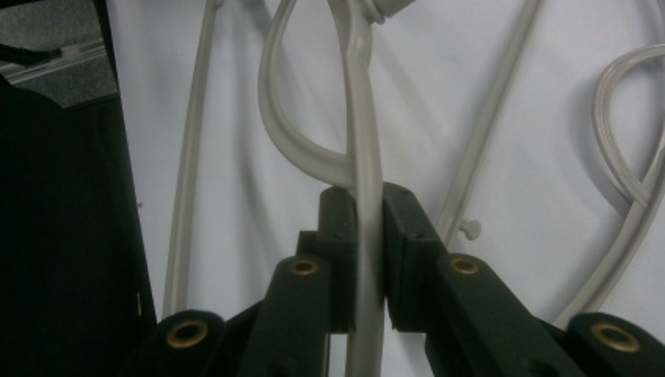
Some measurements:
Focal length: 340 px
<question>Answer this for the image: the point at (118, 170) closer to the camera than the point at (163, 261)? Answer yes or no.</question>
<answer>no</answer>
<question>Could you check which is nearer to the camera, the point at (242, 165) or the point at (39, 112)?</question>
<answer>the point at (242, 165)</answer>
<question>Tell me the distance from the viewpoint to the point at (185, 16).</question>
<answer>260 mm</answer>
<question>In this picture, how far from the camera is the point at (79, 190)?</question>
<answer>237 mm</answer>
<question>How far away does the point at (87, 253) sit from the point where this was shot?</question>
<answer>214 mm</answer>
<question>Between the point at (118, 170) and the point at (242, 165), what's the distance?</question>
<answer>117 mm</answer>
